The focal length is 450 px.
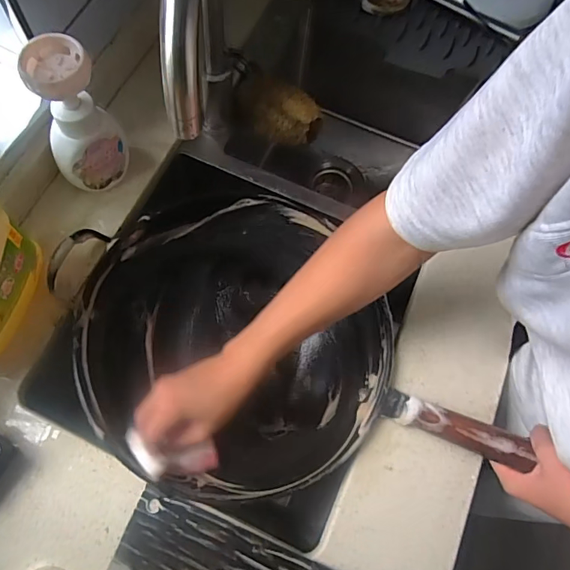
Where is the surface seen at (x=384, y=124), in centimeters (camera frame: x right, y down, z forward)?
(20.1, -32.9, 95.5)

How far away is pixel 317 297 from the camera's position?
0.402 meters

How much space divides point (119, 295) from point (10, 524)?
27.9 centimetres

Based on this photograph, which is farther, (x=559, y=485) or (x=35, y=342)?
(x=35, y=342)

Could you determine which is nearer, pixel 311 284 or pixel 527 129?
pixel 527 129

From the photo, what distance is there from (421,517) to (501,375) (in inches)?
7.01

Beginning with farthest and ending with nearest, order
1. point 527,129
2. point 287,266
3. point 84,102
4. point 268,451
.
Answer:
1. point 287,266
2. point 268,451
3. point 84,102
4. point 527,129

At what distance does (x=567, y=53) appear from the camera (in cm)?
22.8

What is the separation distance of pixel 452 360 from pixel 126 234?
0.405 metres

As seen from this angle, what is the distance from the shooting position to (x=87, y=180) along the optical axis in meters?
0.512

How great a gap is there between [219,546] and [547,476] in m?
0.309

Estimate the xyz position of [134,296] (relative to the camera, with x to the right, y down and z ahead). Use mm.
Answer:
(-203, 15, 587)

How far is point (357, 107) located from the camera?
90.3 cm

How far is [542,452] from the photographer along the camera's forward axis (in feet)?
1.423

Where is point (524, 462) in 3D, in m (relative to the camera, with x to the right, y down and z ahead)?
(0.224, 0.168, 0.450)

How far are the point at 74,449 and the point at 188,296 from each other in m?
0.240

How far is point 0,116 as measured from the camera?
1.739 ft

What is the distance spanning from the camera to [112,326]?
57.2 centimetres

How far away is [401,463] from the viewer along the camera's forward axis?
484 millimetres

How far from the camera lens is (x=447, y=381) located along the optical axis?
0.519 meters

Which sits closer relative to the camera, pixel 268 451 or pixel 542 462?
pixel 542 462

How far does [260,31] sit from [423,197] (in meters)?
0.548

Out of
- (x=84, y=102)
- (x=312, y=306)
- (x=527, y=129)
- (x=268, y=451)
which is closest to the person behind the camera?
(x=527, y=129)
